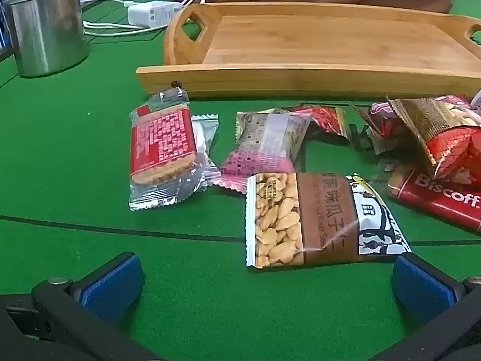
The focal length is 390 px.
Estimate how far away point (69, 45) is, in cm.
36.7
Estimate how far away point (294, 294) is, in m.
0.150
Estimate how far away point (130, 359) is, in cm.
6.2
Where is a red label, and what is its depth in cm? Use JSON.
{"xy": [163, 138], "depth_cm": 20.2}
